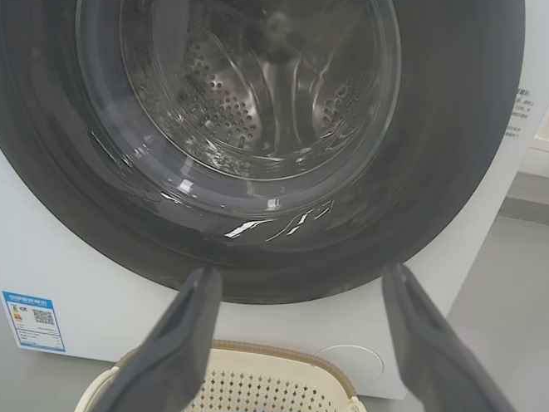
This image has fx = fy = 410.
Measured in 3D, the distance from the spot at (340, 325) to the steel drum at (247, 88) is 31.9 cm.
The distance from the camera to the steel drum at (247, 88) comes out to 43.0 cm.
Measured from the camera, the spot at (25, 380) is 60.2 cm away.
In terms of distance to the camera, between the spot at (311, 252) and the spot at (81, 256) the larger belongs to the spot at (81, 256).
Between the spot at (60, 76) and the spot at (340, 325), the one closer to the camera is the spot at (60, 76).
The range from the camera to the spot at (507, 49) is 29.7 cm.
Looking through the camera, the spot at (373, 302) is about 51.1 cm away.
